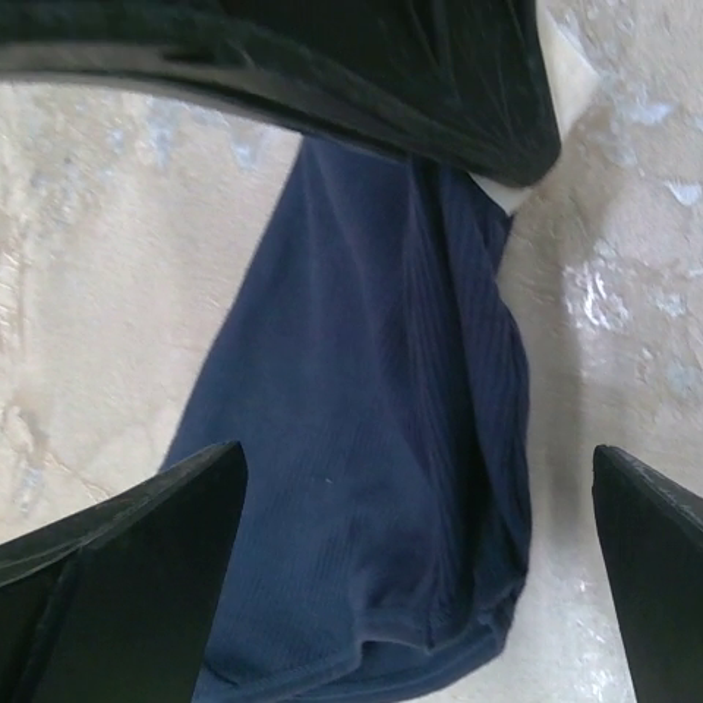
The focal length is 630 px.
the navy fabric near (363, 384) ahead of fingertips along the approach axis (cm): 4.7
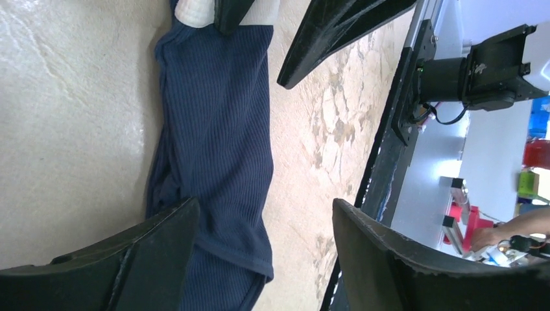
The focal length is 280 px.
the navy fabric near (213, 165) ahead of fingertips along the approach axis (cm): 2.1
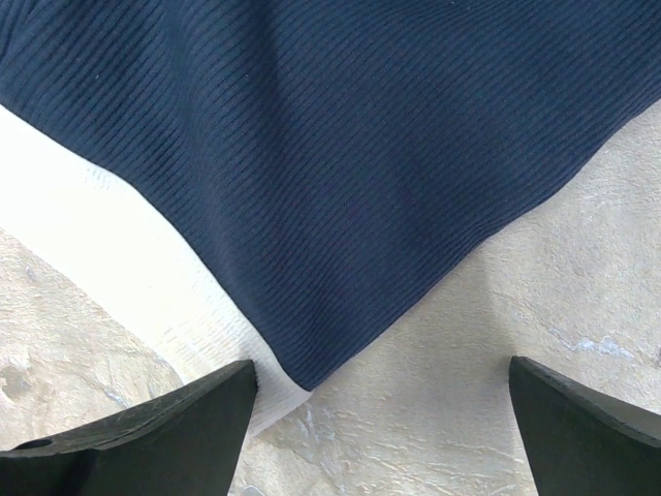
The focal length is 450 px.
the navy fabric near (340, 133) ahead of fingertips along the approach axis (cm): 3.3
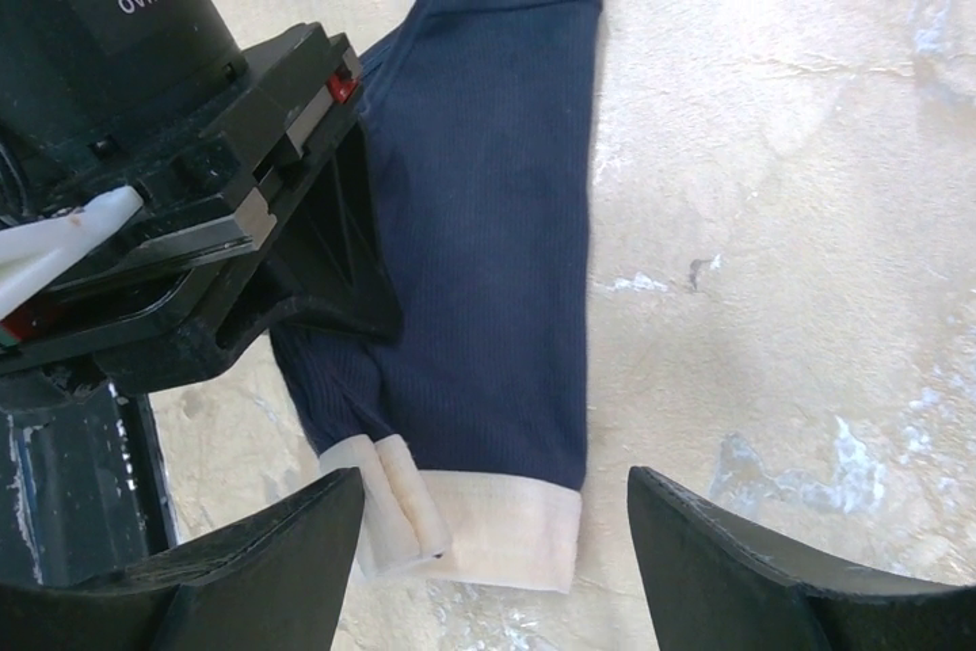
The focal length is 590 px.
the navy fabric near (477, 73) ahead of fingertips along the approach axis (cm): 16.6
